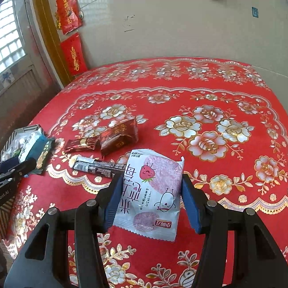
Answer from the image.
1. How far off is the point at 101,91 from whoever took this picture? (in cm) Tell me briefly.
In camera coordinates, the point at 101,91 has a depth of 37.8 centimeters.
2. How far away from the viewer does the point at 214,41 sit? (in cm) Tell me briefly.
The point at 214,41 sits 38.5 centimeters from the camera.
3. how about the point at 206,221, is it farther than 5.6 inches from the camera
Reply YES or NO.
NO
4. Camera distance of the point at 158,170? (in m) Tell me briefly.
The range from the camera to the point at 158,170 is 0.115 meters.
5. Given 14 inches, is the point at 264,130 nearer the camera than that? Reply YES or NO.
YES
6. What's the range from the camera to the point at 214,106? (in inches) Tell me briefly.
Measured from the camera, the point at 214,106 is 9.4 inches away.
